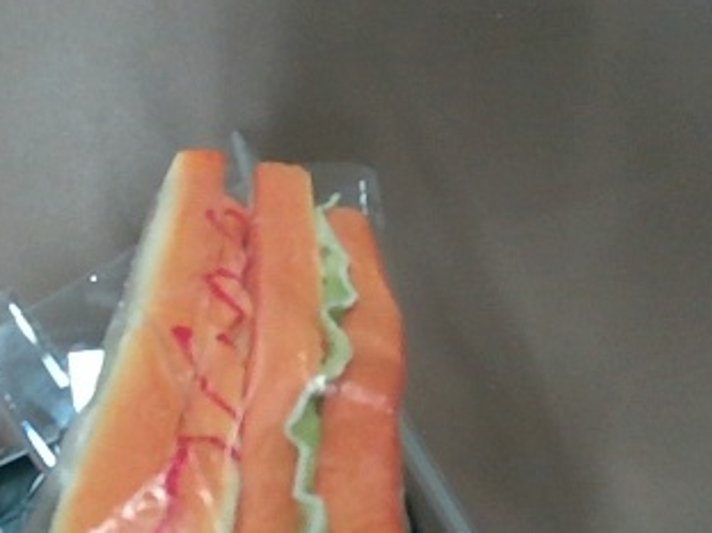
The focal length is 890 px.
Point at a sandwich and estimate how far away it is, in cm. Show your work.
Location: (232, 476)
Edges: (60, 462), (401, 462)
Apparent size = 401 − 60 = 341 px
Real size ≈ 4.9 cm
Depth = focal length × real size ÷ apparent size = 890 × 4.9 ÷ 341 = 12.8 cm
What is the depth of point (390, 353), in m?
0.142
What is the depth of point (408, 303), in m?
0.361
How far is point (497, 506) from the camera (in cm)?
38.0
